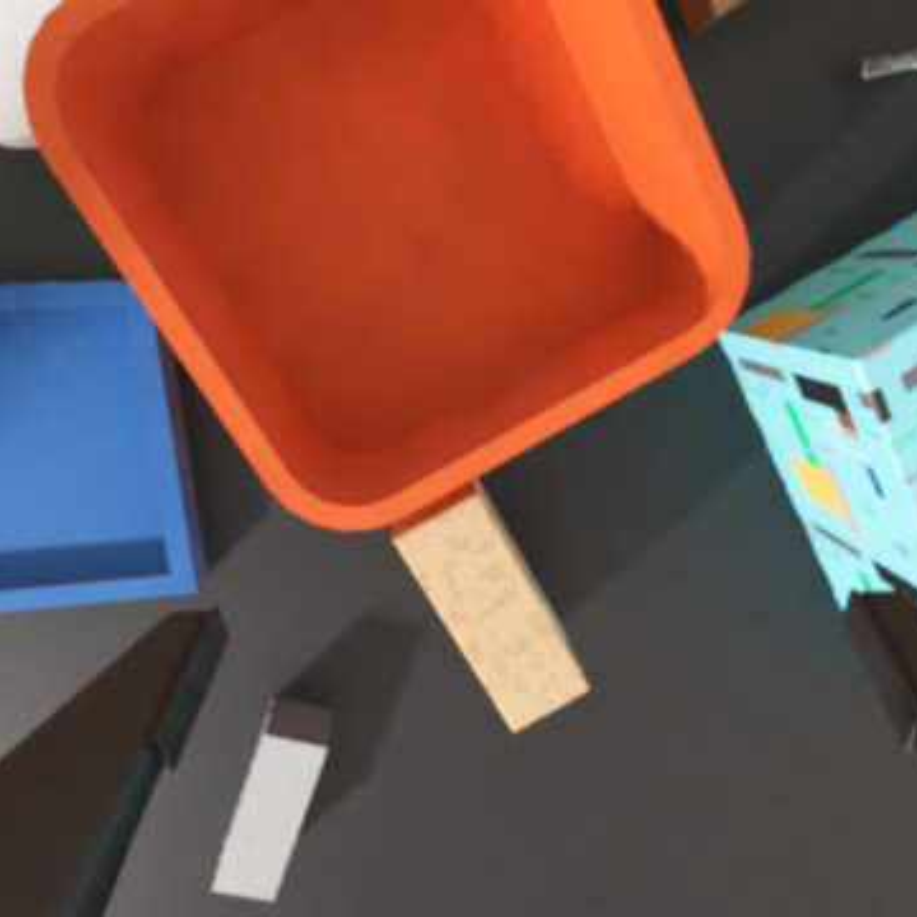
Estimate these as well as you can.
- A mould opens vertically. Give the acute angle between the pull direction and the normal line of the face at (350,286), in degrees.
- about 0°
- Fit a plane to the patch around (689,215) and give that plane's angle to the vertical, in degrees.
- about 0°
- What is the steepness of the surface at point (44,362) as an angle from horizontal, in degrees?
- about 0°
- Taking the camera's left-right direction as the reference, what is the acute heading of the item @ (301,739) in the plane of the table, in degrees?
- about 71°
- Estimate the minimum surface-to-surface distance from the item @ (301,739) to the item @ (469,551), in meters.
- about 0.06 meters
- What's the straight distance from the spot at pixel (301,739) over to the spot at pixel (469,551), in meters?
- about 0.10 meters
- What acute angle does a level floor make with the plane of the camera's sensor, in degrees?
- about 15°
